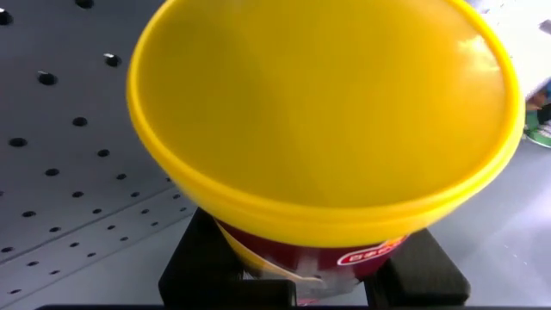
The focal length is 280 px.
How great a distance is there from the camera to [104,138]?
153mm

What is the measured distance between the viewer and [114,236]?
0.730ft

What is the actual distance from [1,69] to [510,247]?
35.8cm

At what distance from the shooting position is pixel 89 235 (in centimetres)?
20.8

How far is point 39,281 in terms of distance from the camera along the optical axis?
212 millimetres

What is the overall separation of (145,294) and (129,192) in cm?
8.4

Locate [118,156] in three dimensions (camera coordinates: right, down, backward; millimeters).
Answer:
(-95, -2, -168)

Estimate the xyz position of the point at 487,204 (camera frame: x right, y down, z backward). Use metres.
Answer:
(0.206, 0.043, -0.275)

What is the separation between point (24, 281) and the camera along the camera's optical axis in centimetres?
20.5

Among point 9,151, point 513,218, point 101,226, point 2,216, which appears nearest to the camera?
point 9,151

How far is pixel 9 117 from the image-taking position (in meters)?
0.118

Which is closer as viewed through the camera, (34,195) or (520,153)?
(34,195)

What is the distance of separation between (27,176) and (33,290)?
0.417ft

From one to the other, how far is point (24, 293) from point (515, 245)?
1.327ft

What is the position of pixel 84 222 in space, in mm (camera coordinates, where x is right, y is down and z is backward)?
(-135, 44, -197)

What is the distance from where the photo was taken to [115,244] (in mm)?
230

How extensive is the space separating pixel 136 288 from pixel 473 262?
0.908ft

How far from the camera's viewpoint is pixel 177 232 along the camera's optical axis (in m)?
0.248

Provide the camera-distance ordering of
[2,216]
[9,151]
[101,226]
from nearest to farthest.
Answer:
[9,151] < [2,216] < [101,226]

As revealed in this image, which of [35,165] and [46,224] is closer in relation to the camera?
[35,165]

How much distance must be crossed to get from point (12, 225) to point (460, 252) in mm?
326

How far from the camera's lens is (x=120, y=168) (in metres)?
0.176

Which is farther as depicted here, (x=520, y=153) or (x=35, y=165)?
(x=520, y=153)
